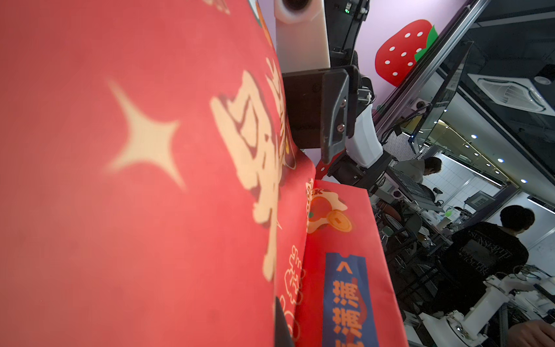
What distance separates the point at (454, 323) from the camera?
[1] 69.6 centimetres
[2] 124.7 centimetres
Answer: [1] 69.6 centimetres
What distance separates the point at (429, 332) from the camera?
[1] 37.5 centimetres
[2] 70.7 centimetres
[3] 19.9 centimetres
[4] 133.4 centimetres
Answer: [2] 70.7 centimetres
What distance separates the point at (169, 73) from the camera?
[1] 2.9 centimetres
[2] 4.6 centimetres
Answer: [2] 4.6 centimetres
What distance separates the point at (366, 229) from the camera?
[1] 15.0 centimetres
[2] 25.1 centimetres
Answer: [1] 15.0 centimetres
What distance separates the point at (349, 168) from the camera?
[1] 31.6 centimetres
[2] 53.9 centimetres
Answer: [2] 53.9 centimetres
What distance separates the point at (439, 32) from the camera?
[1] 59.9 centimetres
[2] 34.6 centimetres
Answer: [1] 59.9 centimetres
